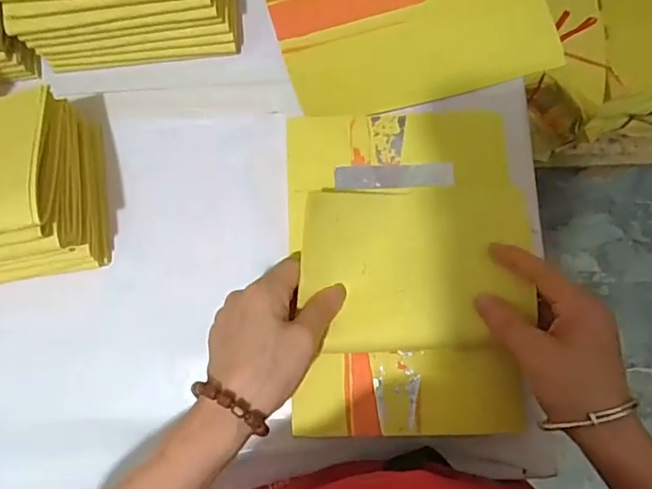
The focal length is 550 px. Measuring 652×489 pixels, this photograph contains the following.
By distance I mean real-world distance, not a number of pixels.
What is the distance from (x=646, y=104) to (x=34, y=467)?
108.4cm

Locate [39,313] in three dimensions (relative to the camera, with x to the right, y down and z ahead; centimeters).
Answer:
(-36.9, 8.9, 71.1)

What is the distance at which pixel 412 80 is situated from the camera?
1.491ft

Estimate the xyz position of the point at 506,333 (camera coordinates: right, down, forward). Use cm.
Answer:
(11.2, 5.5, 34.2)

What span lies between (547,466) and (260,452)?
22.0 cm

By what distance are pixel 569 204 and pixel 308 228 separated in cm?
114.9

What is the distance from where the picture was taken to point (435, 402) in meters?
0.38

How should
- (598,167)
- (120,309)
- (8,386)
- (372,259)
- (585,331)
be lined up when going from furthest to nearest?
(598,167) > (120,309) > (8,386) > (372,259) > (585,331)

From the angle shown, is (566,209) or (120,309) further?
(566,209)

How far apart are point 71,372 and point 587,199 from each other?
116.8 centimetres

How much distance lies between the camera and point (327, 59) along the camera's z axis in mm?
454

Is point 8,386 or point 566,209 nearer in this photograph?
point 8,386

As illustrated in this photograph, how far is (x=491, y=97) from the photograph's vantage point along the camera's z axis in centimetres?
45.0

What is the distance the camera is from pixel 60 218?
1.253 feet

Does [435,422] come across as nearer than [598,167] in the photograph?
Yes

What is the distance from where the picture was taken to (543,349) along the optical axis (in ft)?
1.08

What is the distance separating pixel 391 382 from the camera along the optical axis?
1.243 ft

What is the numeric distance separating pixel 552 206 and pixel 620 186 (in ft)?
0.53

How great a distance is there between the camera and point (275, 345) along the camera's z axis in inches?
12.34

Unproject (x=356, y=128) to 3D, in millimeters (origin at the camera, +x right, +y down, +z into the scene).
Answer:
(23, -86, 408)

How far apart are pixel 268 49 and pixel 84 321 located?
48.4cm

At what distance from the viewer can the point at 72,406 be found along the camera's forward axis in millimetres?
724

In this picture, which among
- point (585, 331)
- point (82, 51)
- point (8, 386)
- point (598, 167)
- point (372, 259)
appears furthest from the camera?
point (598, 167)
